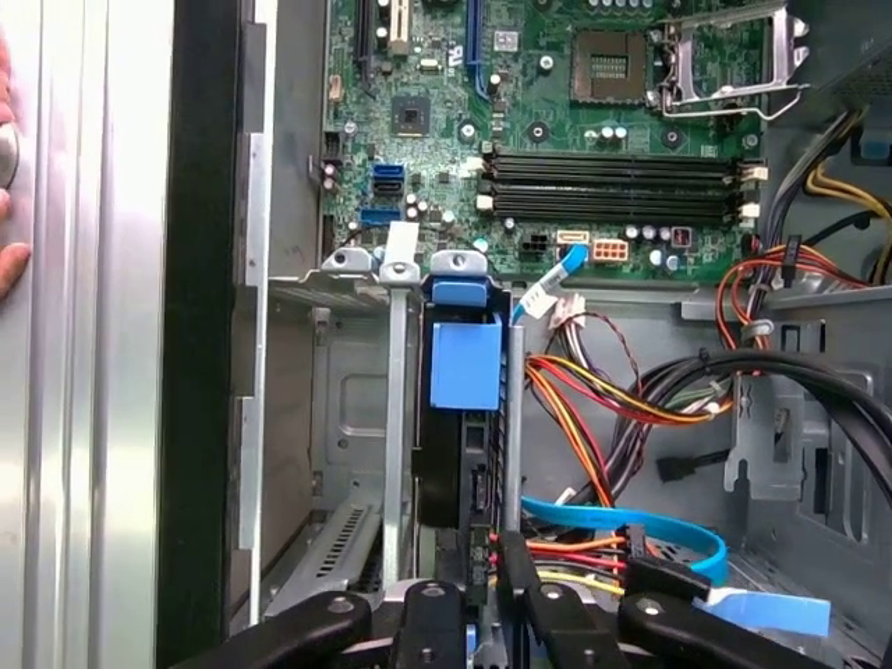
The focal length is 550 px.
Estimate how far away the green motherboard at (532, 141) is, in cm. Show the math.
Physical size ≈ 24.0 cm
Endpoints: (325, 141), (760, 141)
Size in the image = 760 − 325 = 435 px
Depth = focal length × physical size ÷ size in the image = 550 × 24.0 ÷ 435 = 30.3 cm
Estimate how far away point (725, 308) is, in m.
0.302
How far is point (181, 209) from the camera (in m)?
0.152
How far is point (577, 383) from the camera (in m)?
0.254
